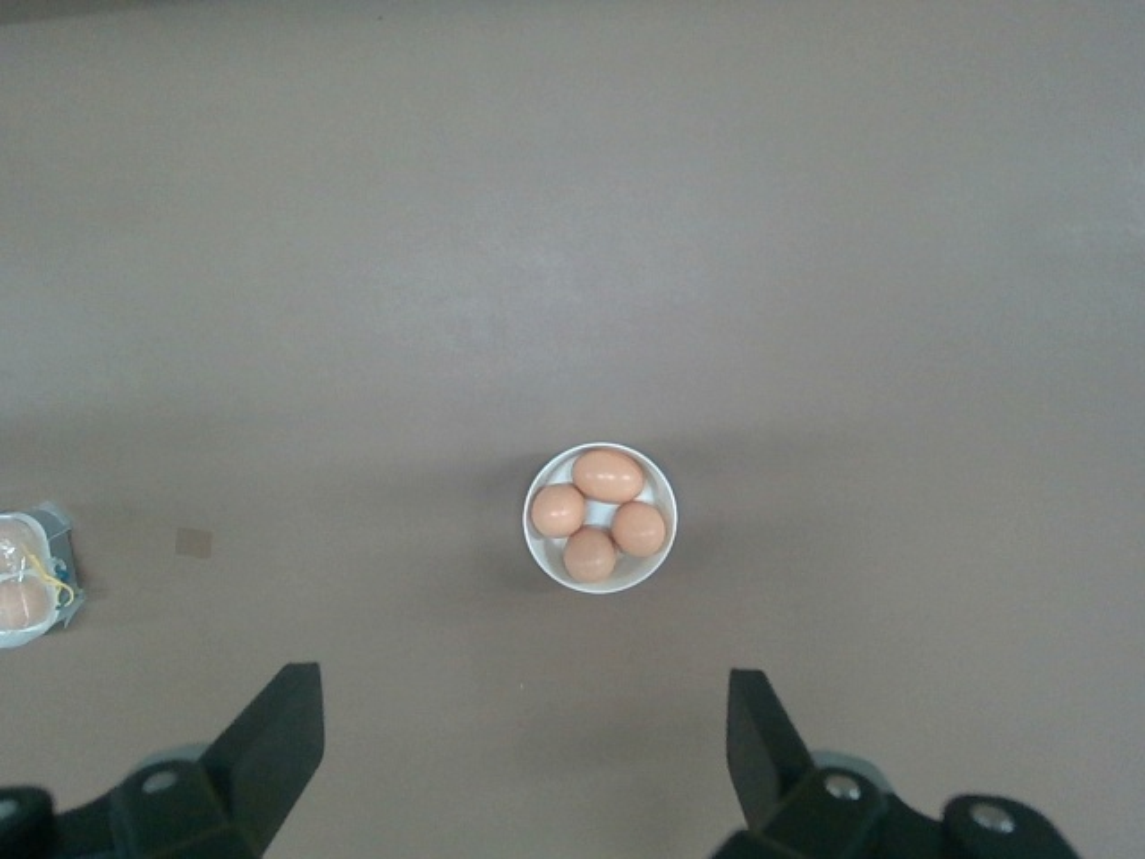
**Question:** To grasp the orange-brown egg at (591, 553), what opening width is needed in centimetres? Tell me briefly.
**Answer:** A grasp on the orange-brown egg at (591, 553) requires a jaw opening of about 4.0 cm.

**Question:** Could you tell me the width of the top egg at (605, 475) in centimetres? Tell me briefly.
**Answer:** A gripper closing on the top egg at (605, 475) needs an opening of about 5.4 cm.

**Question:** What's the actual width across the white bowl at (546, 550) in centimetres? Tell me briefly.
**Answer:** Measured across, the white bowl at (546, 550) comes to 11.9 cm.

